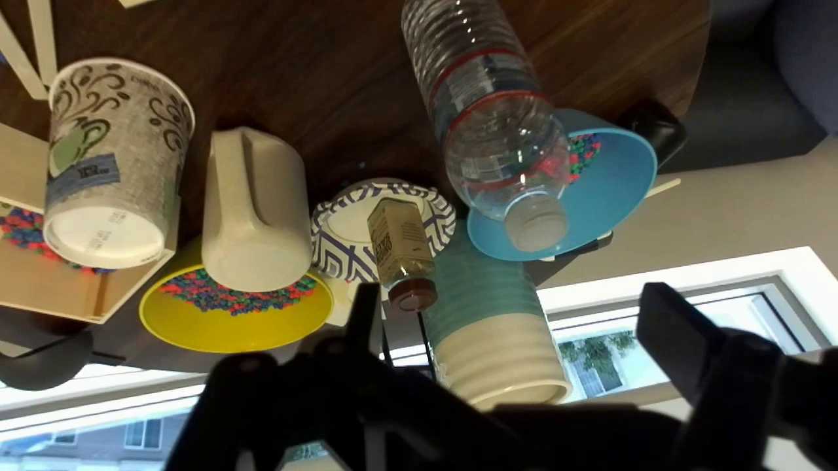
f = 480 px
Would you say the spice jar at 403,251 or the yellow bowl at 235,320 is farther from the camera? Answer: The yellow bowl is deeper.
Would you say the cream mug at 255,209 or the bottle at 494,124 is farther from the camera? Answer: The cream mug is deeper.
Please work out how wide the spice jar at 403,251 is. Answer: My estimate is 5.2 cm.
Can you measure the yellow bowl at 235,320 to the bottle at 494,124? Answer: Around 40.6 cm, point to point.
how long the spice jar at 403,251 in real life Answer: Approximately 10.5 cm.
